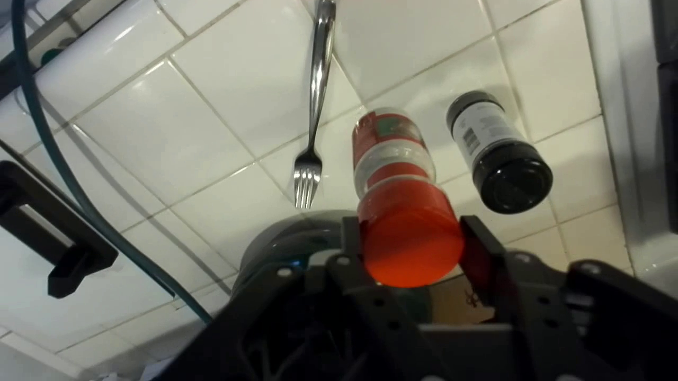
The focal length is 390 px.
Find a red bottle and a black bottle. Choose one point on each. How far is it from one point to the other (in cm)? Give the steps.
Red bottle: at (397, 158), depth ≈ 18.6 cm
Black bottle: at (498, 151), depth ≈ 24.5 cm
Offset in the image plane ≈ 7.3 cm
Depth offset = 24.5 − 18.6 = 5.9 cm
Total distance = √(offset in the image plane² + depth offset²) = √(7.3² + 5.9²) = 9.4 cm
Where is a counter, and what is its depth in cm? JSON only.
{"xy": [239, 63], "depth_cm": 29.9}
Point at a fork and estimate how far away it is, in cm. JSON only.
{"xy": [318, 90], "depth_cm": 30.4}
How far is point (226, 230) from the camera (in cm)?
40.6
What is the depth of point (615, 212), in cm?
39.7
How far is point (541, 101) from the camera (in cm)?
32.1
